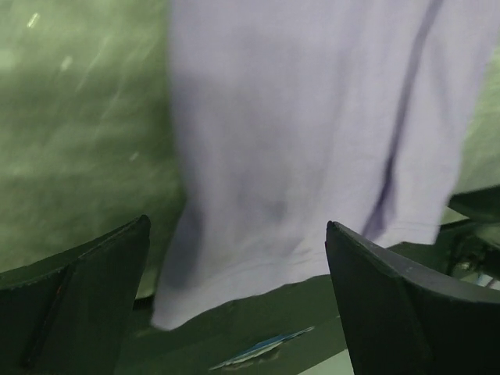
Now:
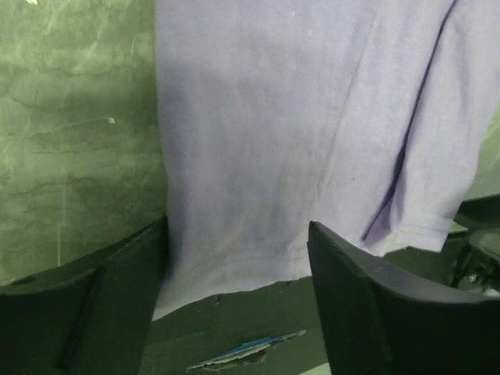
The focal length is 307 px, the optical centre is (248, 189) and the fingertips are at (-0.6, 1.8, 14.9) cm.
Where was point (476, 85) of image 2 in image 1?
[454, 91]
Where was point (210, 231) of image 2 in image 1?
[224, 241]
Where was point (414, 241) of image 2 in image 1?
[407, 236]
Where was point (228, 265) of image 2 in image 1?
[241, 272]
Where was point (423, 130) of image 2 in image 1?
[409, 136]
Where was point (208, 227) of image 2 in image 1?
[222, 238]
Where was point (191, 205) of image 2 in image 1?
[205, 218]
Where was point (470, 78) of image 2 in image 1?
[448, 86]
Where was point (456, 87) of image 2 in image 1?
[436, 95]
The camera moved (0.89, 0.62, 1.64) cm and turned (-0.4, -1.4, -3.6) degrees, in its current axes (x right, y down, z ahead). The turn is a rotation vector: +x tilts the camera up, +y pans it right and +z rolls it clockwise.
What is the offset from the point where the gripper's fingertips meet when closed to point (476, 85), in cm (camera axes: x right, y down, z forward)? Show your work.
Match in image 1: (454, 91)
Lens distortion: small
With the camera's turn undone = (454, 91) rotated by (0.4, 1.4, 3.6) degrees = (471, 101)
Disparity in y = 101 - 85 = 16 px
Pixels from centre = 101 - 189 = -88 px
Depth = (focal length · move down - pixels from centre · move ahead) / disparity = (307 · 0.62 - (-88) · 1.64) / 16 = (190.34 - (-144.32)) / 16 = 334.66 / 16 = 20.9 cm
Right of the camera ≈ 15.8 cm
Down from the camera ≈ -7.2 cm
From the fingertips = (right, down, depth) - fingertips = (15.8, -7.2, 20.9) - (-0.6, 1.8, 14.9) = (16.4, -9.0, 6.0) cm
Between the fingers? no
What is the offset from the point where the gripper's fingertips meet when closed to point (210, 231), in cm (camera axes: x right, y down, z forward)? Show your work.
Match in image 1: (224, 241)
Lens distortion: small
With the camera's turn undone = (224, 241) rotated by (0.4, 1.4, 3.6) degrees = (228, 237)
Disparity in x = 228 - 210 = 18 px
Pixels from centre = 228 - 248 = -20 px
Depth = (focal length · move right - pixels from centre · move ahead) / disparity = (307 · 0.89 - (-20) · 1.64) / 18 = (273.23 - (-32.8)) / 18 = 306.03 / 18 = 17.0 cm
Right of the camera = (x - centre x) · depth / focal length = (210 - 248) · 17.0 / 307 = -2.1 cm
Down from the camera = (y - centre y) · depth / focal length = (231 - 189) · 17.0 / 307 = 2.3 cm
From the fingertips = (right, down, depth) - fingertips = (-2.1, 2.3, 17.0) - (-0.6, 1.8, 14.9) = (-1.5, 0.5, 2.1) cm
Between the fingers? no
